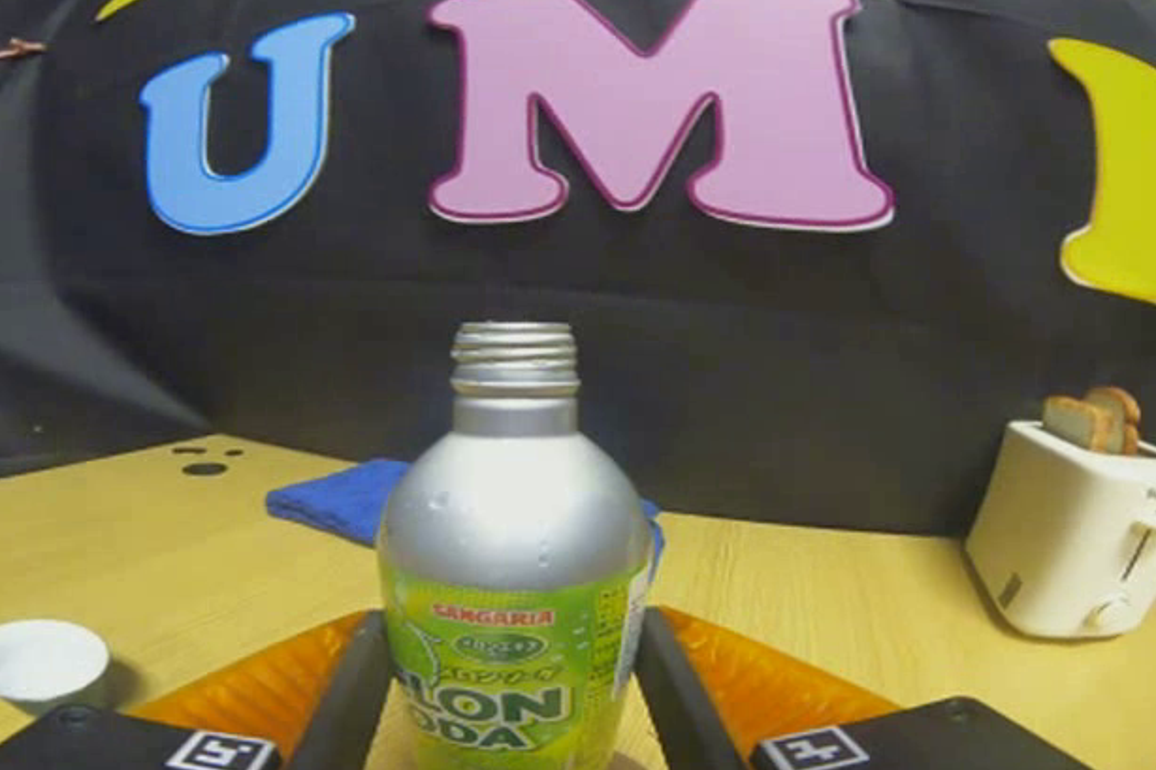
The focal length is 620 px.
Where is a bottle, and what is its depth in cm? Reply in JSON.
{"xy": [513, 543], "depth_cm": 11.2}
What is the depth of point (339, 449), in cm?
63.1
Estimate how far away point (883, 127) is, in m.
0.347
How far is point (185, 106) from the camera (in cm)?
53.3
